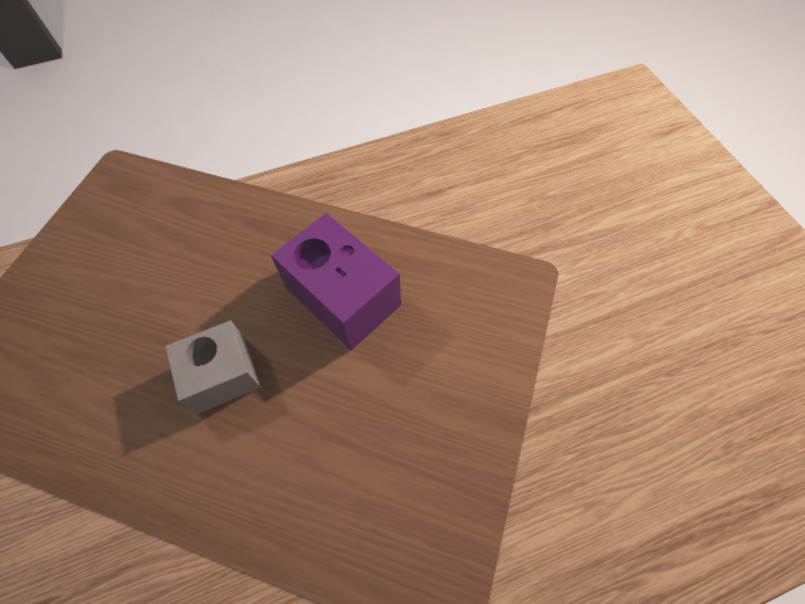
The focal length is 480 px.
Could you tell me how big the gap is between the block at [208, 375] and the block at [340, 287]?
68 millimetres
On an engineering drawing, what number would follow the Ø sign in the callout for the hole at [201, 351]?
29 millimetres
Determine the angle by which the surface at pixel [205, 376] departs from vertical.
90°
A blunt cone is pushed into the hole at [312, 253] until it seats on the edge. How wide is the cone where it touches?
36 millimetres
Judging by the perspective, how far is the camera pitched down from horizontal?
62°
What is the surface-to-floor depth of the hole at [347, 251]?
4 millimetres
